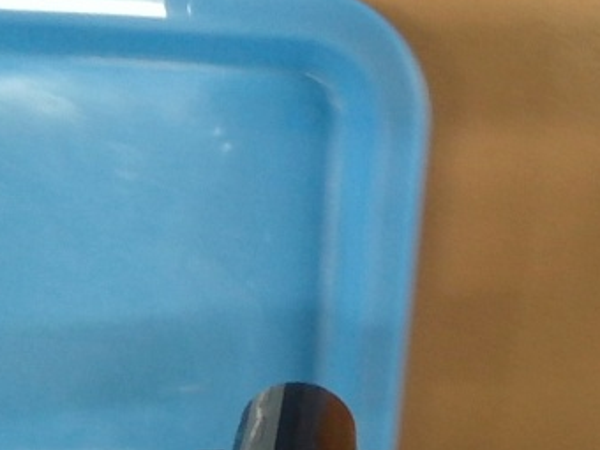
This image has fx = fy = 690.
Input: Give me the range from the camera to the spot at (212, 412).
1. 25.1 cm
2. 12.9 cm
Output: 1.
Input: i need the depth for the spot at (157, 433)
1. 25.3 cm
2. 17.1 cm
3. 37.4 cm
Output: 1.
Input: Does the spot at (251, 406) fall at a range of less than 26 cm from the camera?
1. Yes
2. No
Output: 1.
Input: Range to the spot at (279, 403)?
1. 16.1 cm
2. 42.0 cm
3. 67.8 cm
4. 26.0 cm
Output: 1.
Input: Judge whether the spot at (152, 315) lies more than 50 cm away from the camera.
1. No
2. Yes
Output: 1.
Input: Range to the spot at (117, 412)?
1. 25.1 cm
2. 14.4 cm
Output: 1.
